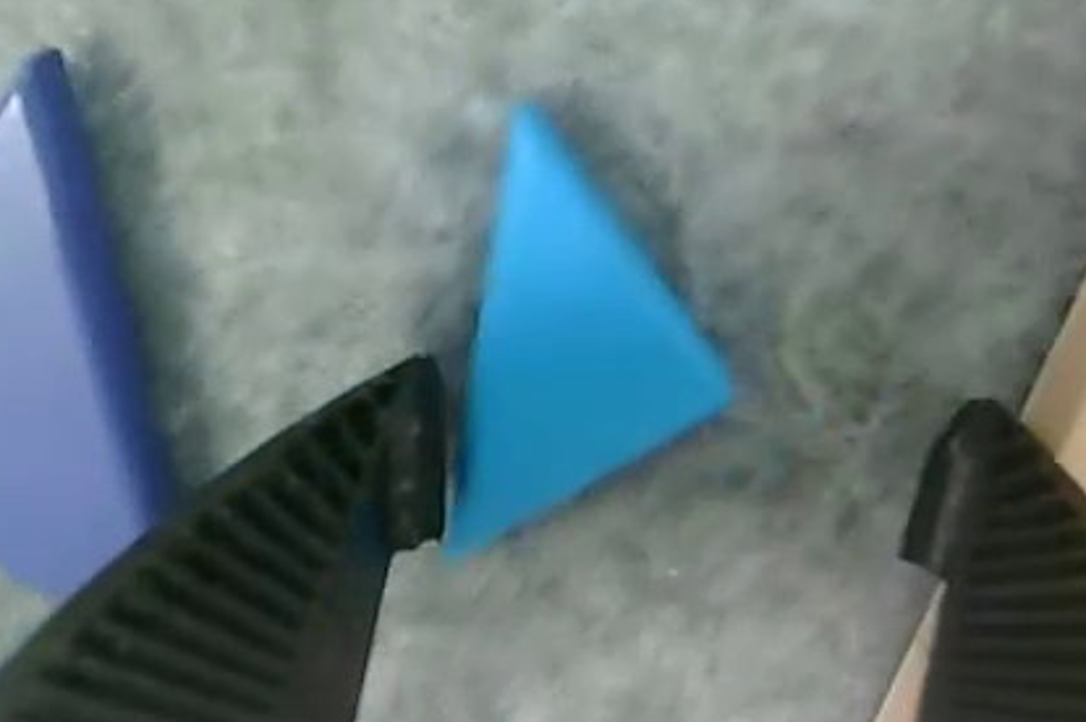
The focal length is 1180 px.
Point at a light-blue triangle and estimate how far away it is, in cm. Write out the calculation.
Location: (595, 367)
Opposite edges: (476, 327), (720, 361)
Size in the image = sqrt((720 - 476)^2 + (361 - 327)^2) = 246 px
True size ≈ 2.7 cm
Distance from the camera = focal length * true size / size in the image = 1180 * 2.7 / 246 = 13.0 cm
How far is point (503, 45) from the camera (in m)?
0.132
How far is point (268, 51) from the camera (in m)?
0.132
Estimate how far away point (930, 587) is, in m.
0.146
